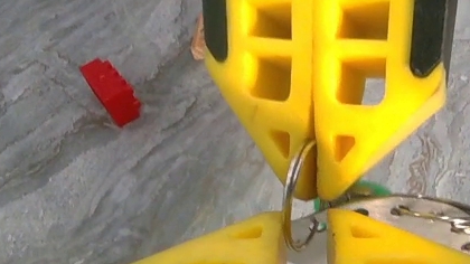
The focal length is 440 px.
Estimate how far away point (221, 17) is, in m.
0.09
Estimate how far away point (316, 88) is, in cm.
8.9
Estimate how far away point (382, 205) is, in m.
0.10
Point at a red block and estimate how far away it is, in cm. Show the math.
Location: (111, 88)
Edges: (98, 99), (125, 80)
Size in pixels = sqrt((125 - 98)^2 + (99 - 80)^2) = 33 px
Actual size: about 2.5 cm
Depth = focal length * actual size / size in pixels = 440 * 2.5 / 33 = 33.3 cm
